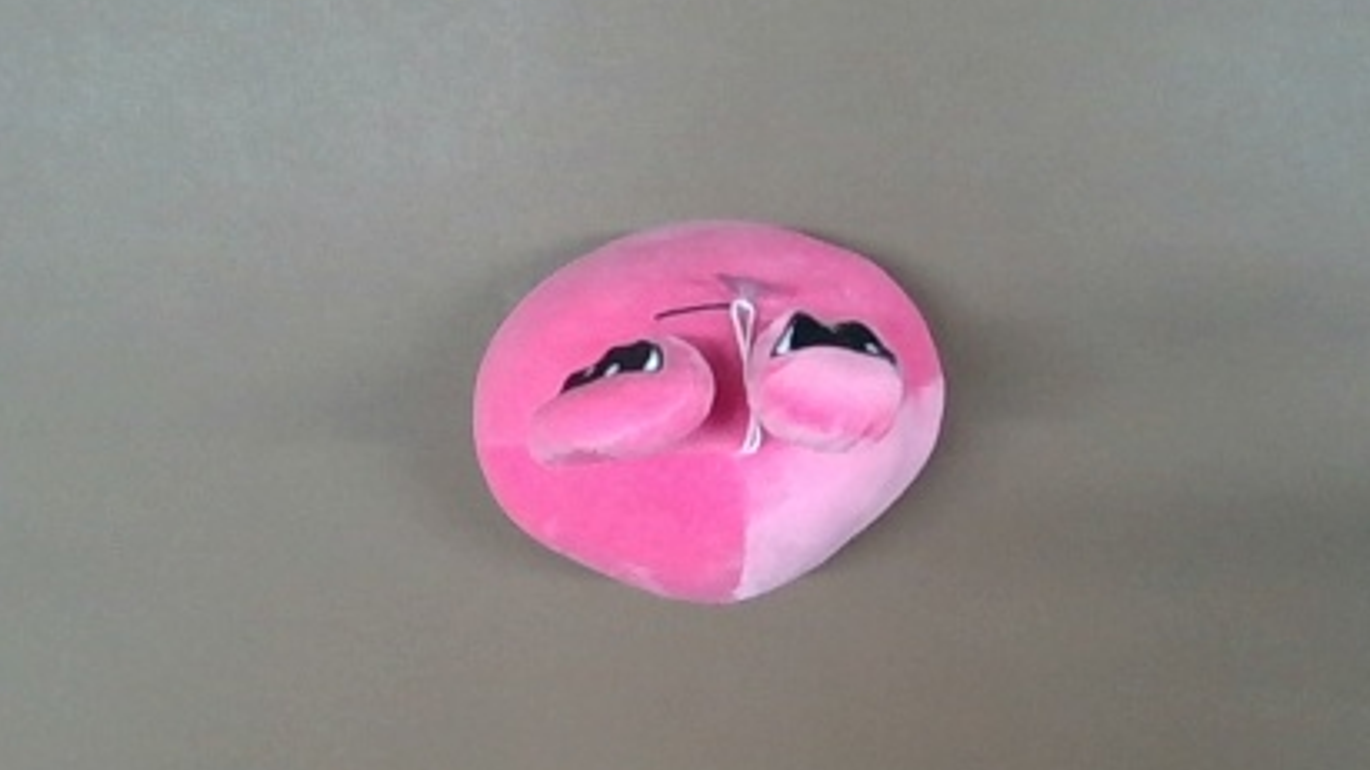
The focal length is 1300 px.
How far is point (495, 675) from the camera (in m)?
0.618
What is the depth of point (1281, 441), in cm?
57.9
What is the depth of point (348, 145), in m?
0.561
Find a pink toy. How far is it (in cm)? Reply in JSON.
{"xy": [705, 398], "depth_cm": 40.5}
